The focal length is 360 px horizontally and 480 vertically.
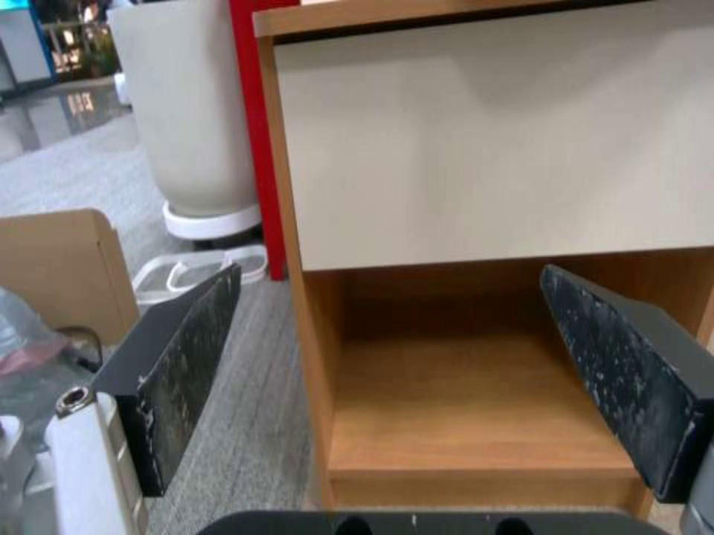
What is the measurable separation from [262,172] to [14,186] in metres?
1.796

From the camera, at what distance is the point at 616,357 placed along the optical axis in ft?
0.290

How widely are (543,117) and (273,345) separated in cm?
58.0

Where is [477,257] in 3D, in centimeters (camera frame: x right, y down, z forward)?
(10.5, -0.6, 31.8)

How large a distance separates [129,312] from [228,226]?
0.969 ft

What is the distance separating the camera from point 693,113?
0.844 feet

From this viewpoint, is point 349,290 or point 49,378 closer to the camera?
point 49,378

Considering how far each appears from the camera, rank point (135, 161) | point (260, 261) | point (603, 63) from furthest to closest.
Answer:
1. point (135, 161)
2. point (260, 261)
3. point (603, 63)

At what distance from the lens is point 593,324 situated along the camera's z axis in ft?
0.319

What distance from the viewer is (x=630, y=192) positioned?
284 mm

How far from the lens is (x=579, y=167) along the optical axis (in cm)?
28.1

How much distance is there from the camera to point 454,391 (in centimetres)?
49.7

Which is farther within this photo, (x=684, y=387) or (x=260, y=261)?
(x=260, y=261)

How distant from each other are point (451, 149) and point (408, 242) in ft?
0.227

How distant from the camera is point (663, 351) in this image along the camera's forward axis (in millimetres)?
77

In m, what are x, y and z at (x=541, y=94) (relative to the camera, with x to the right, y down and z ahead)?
(0.135, -0.095, 0.264)

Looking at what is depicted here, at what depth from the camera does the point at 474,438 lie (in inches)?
17.40

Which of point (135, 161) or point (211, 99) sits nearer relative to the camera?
point (211, 99)

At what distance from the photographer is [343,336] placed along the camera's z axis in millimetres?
600

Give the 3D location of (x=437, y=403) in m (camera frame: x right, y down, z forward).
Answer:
(0.107, 0.138, 0.484)

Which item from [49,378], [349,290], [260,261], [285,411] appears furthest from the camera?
[260,261]

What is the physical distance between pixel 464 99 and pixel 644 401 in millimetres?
224

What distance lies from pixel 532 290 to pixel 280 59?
0.551m
